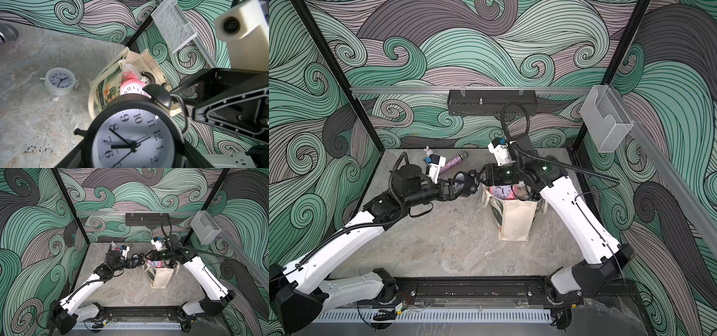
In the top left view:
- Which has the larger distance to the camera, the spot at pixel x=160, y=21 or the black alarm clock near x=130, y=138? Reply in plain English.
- The spot at pixel x=160, y=21 is the farther one.
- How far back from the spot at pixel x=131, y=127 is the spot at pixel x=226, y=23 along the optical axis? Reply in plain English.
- Roughly 1.8 in.
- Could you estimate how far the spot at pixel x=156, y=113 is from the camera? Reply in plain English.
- 2.9 in.
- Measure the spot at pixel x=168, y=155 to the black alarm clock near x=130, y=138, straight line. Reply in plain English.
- Estimated: 1.3 in.
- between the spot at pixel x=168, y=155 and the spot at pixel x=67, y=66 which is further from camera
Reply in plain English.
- It would be the spot at pixel x=67, y=66.
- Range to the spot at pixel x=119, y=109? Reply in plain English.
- About 2.9 in from the camera.
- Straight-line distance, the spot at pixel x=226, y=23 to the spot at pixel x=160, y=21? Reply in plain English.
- Estimated: 21.6 in.
